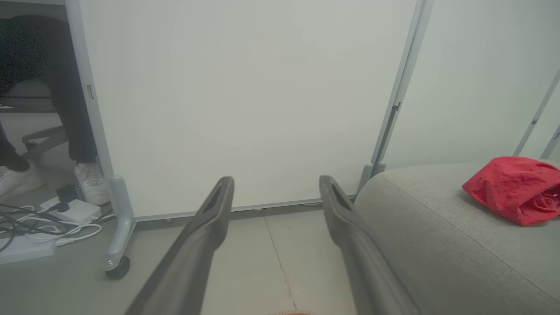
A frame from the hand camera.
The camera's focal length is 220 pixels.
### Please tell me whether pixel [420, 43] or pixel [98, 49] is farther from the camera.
Pixel [420, 43].

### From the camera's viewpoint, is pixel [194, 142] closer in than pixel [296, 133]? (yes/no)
Yes.

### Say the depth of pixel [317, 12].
23.5 inches.

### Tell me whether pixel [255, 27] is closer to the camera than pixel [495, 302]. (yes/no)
No.

